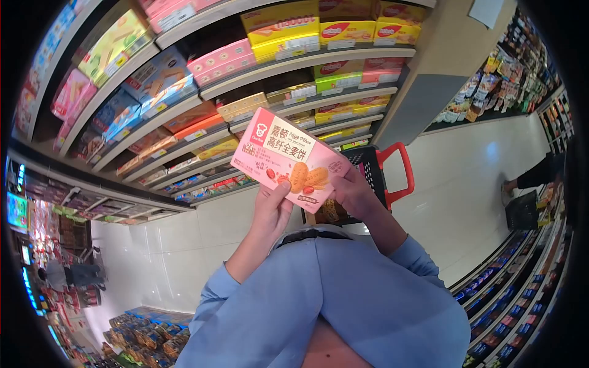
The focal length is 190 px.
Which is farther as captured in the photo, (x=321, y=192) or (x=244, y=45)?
(x=244, y=45)

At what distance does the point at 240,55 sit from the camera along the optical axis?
443 millimetres

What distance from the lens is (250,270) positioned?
351 millimetres

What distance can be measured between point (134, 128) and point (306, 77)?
74.7 centimetres

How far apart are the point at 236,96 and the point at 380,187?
2.633 feet

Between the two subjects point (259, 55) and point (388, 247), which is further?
point (259, 55)

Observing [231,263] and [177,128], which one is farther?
[177,128]

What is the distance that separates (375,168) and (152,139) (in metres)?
1.129

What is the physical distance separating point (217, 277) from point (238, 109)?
1.987ft

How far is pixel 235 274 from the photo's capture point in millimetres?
348

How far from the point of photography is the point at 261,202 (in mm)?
361

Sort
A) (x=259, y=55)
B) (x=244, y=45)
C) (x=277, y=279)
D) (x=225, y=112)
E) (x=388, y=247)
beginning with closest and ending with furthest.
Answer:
1. (x=277, y=279)
2. (x=388, y=247)
3. (x=244, y=45)
4. (x=259, y=55)
5. (x=225, y=112)

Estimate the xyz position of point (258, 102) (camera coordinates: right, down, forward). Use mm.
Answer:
(-139, -306, 681)

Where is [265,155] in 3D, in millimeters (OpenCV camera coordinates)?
(-52, -47, 340)

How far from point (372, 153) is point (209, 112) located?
820mm

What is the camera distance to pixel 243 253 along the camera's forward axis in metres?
0.357

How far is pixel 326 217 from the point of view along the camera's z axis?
3.629ft

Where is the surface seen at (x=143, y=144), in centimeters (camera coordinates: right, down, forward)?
(-71.7, -17.2, 66.9)

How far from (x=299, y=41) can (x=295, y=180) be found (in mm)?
416

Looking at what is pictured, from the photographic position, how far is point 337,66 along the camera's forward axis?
0.596m

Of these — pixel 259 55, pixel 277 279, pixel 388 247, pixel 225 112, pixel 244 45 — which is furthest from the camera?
pixel 225 112

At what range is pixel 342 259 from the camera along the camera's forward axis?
0.317 metres

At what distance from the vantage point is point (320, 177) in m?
0.345
